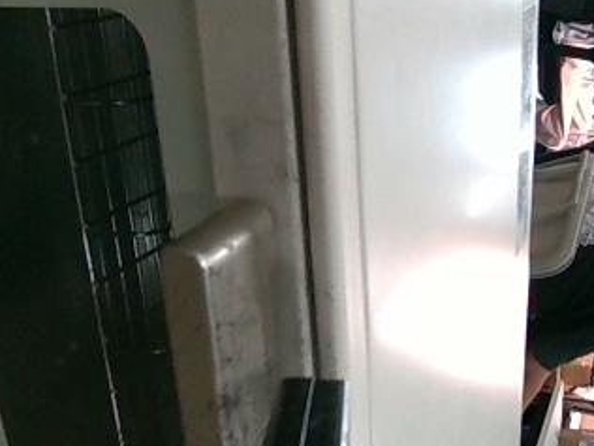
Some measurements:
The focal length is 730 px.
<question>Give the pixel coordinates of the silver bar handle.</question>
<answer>(220, 318)</answer>
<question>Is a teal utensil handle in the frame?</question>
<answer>No.</answer>
